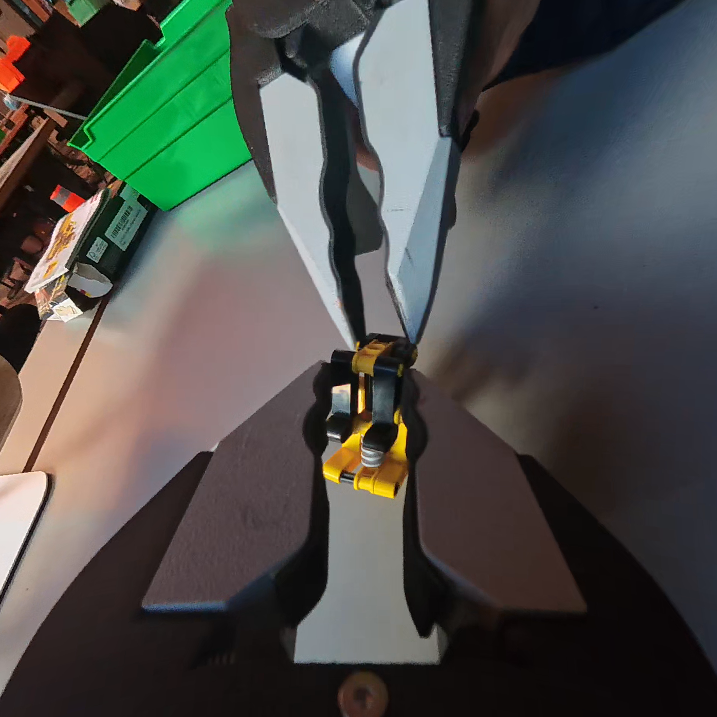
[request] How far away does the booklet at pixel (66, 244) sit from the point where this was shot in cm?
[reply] 50.5 centimeters or so.
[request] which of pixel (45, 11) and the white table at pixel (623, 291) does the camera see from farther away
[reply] Pixel (45, 11) is the farther one.
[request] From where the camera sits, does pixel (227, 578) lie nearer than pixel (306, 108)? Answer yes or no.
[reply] Yes
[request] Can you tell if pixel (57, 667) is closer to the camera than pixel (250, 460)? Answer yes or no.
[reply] Yes
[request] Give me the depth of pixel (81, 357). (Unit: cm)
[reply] 45.1 centimeters or so.
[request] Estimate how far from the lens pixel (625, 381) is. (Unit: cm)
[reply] Maybe 14.2 centimeters.
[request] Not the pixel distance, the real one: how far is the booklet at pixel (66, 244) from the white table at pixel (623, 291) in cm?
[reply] That's roughly 56.4 centimeters.
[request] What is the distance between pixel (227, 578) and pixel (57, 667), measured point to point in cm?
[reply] 2.4 centimeters
